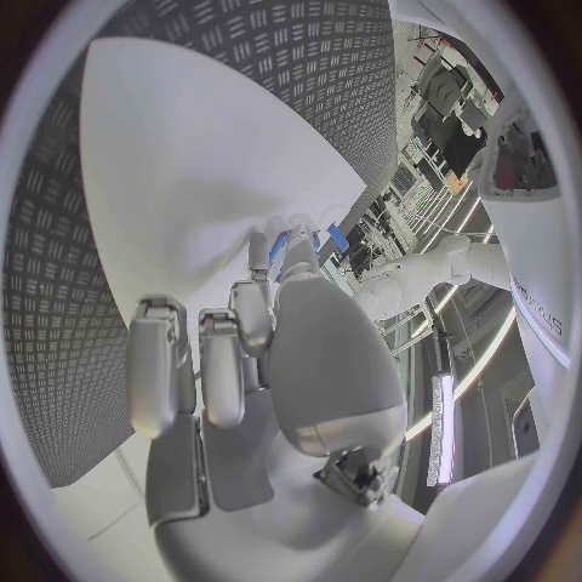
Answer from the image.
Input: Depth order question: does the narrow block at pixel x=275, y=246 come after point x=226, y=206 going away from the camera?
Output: yes
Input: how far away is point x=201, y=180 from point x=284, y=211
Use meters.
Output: 0.090 m
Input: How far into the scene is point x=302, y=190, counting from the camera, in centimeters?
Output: 14.3 cm
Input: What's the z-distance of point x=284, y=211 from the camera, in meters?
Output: 0.146 m
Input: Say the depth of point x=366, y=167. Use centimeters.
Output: 23.1 cm
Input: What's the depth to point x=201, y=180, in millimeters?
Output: 67 mm
